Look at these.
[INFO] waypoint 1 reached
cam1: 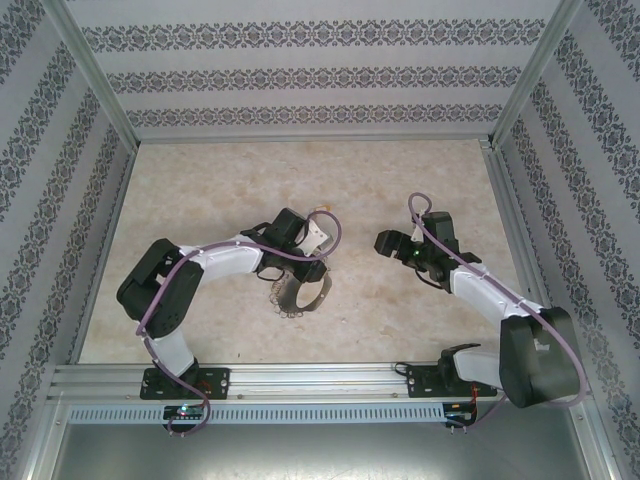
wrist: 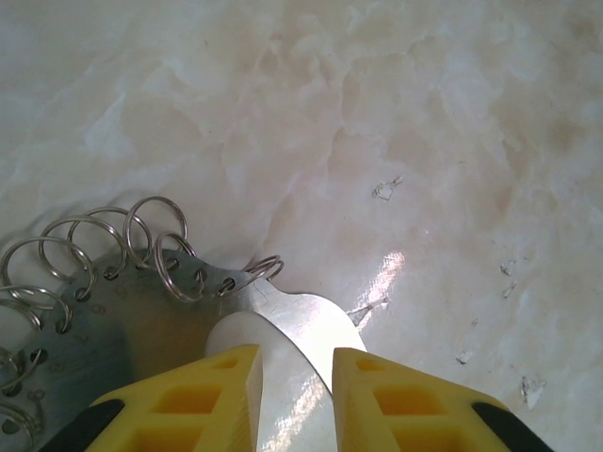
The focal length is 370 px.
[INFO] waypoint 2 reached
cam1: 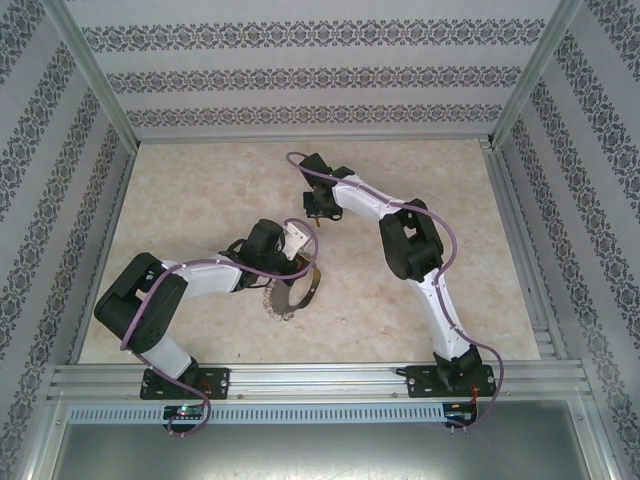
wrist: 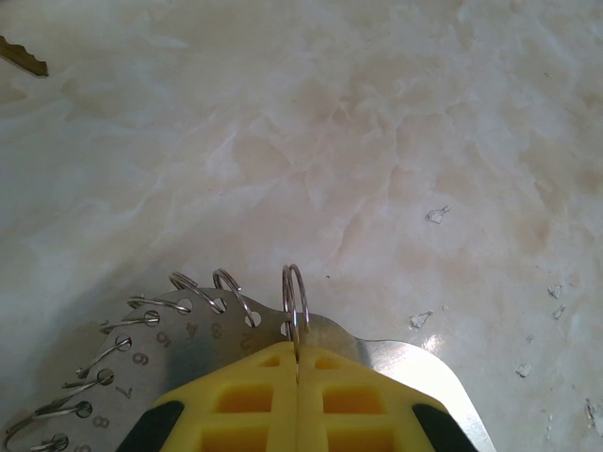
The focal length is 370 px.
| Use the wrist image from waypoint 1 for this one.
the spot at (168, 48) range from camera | 12.7 centimeters. |
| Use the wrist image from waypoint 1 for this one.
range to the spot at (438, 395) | 6.7 centimeters. |
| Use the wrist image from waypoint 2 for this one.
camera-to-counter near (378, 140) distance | 18.3 centimeters. |
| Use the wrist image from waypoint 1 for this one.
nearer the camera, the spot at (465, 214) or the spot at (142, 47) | The spot at (142, 47). |
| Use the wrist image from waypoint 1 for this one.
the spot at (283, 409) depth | 12.7 centimeters. |
